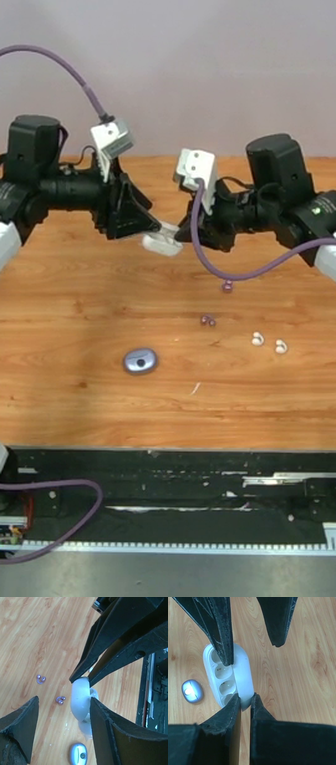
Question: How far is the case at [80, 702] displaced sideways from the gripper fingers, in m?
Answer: 0.016 to the right

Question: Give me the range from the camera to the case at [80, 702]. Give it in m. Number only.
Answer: 0.145

